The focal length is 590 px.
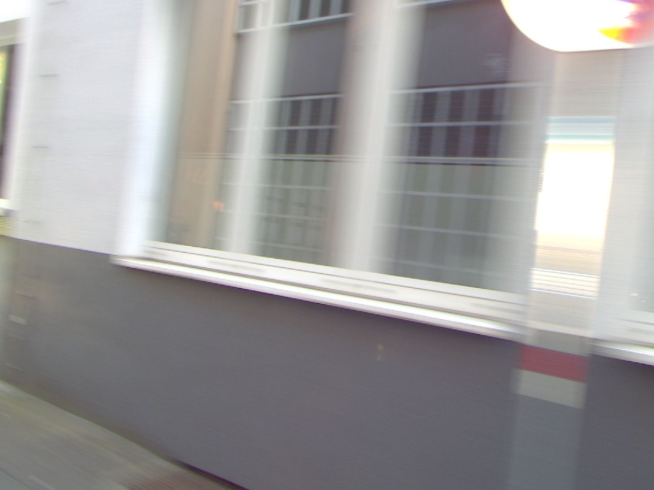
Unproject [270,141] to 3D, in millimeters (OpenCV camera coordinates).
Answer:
(-337, -611, 3755)

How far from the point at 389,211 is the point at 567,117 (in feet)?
3.39

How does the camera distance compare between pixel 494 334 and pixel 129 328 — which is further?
pixel 129 328

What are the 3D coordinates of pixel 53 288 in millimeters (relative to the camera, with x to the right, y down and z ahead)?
(-2050, 325, 4749)

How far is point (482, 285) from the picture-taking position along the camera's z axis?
283cm

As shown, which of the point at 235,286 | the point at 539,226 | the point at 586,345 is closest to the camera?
the point at 586,345

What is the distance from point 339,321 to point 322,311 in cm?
12

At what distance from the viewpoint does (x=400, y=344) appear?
111 inches

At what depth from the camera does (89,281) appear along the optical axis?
14.6 feet

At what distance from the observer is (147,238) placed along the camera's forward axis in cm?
436

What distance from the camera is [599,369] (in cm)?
219

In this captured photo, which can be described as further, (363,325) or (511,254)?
(363,325)

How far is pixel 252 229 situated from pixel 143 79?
1392 mm

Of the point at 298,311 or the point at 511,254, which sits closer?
the point at 511,254

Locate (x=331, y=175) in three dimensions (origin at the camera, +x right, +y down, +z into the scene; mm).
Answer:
(80, -862, 7762)

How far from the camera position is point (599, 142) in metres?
2.34

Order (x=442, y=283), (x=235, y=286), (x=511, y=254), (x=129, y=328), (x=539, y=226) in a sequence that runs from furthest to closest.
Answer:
1. (x=129, y=328)
2. (x=235, y=286)
3. (x=442, y=283)
4. (x=511, y=254)
5. (x=539, y=226)

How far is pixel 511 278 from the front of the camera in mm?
2656

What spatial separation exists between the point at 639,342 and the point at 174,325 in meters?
2.73

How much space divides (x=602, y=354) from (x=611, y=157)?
30.2 inches

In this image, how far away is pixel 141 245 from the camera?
4369 millimetres

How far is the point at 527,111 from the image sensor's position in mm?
2565

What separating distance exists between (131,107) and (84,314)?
1.44m
